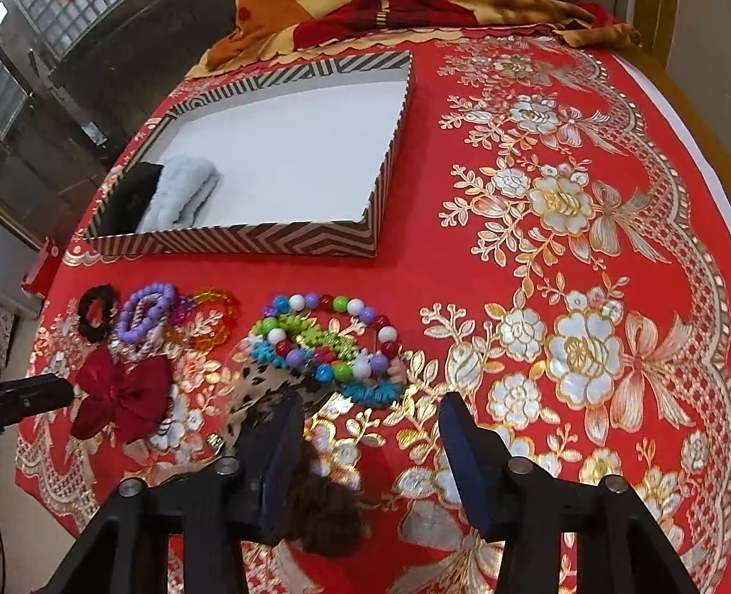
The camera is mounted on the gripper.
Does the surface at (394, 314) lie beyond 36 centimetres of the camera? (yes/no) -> No.
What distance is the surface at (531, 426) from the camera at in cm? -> Its depth is about 14.6 centimetres.
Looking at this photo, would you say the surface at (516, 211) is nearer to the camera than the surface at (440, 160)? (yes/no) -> Yes.
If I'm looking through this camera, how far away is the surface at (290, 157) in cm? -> Roughly 27.5 centimetres.
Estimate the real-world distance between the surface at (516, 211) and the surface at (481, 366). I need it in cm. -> My estimate is 10.8 centimetres.
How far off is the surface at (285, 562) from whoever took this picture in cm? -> Its depth is about 13.8 centimetres.
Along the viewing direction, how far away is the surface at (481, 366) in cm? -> It's roughly 16.6 centimetres from the lens.
